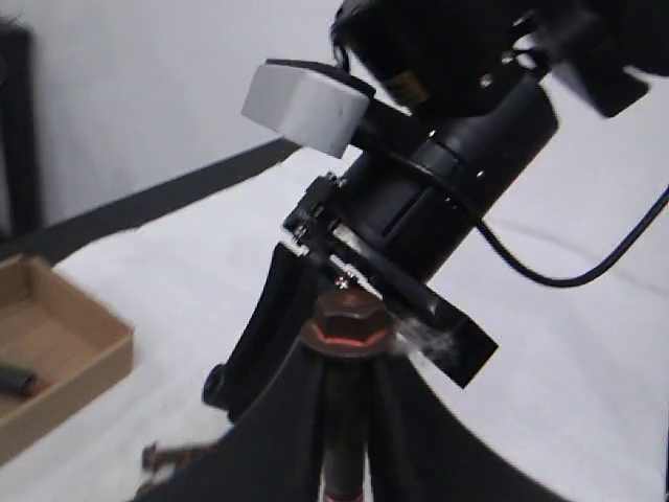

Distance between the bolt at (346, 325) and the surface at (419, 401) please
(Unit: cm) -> 2.3 centimetres
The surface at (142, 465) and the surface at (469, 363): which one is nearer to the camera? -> the surface at (469, 363)
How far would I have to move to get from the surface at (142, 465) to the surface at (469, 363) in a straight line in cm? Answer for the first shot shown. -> 31.6 centimetres
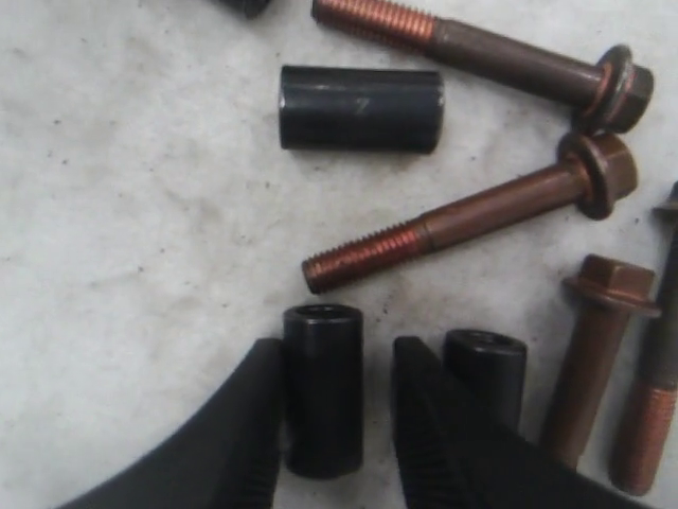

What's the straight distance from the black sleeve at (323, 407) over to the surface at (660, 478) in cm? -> 9.1 centimetres
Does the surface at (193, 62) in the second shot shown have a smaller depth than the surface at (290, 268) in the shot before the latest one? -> yes
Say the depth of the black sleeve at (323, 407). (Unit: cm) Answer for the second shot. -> 10.5 centimetres
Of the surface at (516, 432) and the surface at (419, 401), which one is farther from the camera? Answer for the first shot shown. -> the surface at (516, 432)
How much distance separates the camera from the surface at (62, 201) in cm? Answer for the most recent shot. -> 11.8 centimetres
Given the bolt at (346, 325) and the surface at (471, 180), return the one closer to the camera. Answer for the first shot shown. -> the bolt at (346, 325)
